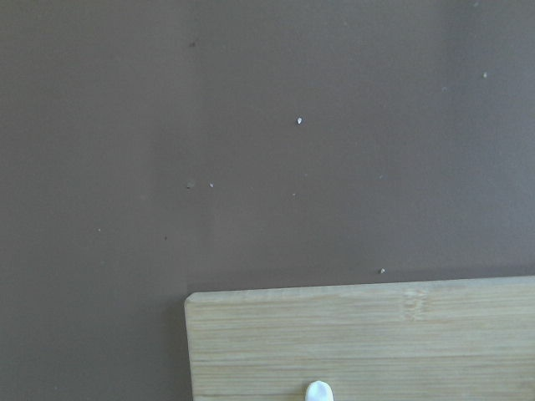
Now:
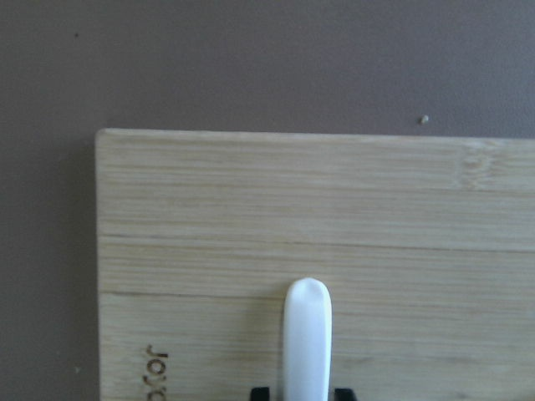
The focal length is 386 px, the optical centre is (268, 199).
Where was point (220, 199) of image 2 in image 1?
[259, 336]
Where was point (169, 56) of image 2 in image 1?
[220, 245]
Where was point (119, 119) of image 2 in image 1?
[195, 284]
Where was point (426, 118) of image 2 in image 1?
[383, 270]
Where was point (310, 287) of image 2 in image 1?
[319, 387]
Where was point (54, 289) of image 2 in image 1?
[164, 390]
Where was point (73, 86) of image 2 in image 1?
[166, 267]
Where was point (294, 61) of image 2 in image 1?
[296, 242]
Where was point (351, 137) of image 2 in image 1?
[334, 293]
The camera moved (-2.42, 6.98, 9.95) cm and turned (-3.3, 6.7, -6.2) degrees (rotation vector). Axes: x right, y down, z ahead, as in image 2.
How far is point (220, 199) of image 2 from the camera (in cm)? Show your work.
Same point in image 1: (259, 336)
Lens distortion: small
Corrected for the turn = (259, 336) rotated by (3.3, -6.7, 6.2) degrees = (201, 309)
Parallax in y = 309 - 199 = 110 px
Pixels from centre = 309 - 199 = 110 px
Depth = (focal length · move down - pixels from centre · move ahead) / parallax = (386 · 6.98 - 110 · 9.95) / 110 = (2694.28 - 1094.5) / 110 = 1599.78 / 110 = 14.5 cm
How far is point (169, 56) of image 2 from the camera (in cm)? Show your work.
Same point in image 1: (220, 245)
Lens distortion: small
Corrected for the turn = (220, 245) rotated by (3.3, -6.7, 6.2) degrees = (170, 215)
Parallax in y = 215 - 56 = 159 px
Pixels from centre = 215 - 199 = 16 px
Depth = (focal length · move down - pixels from centre · move ahead) / parallax = (386 · 6.98 - 16 · 9.95) / 159 = (2694.28 - 159.2) / 159 = 2535.08 / 159 = 15.9 cm
